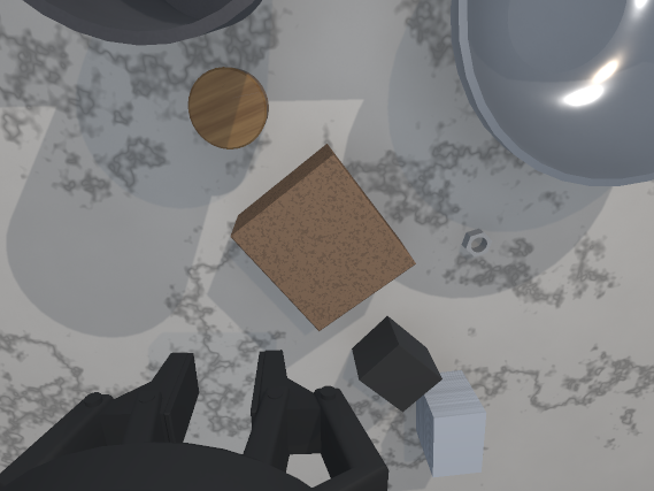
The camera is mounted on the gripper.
The range from the camera to the nut at pixel x=479, y=248 is 24.3 cm.
As the crow flies, the cylinder at pixel x=228, y=107 to the point at x=469, y=367 is 21.3 cm.
In this photo, of the point at x=469, y=367 and the box at pixel x=321, y=239, the more distant one is the point at x=469, y=367.
The camera is separated from the block at pixel x=394, y=365 by 23.4 cm.
The estimated distance from the point at x=153, y=60 to the box at pixel x=321, y=239 is 11.3 cm.
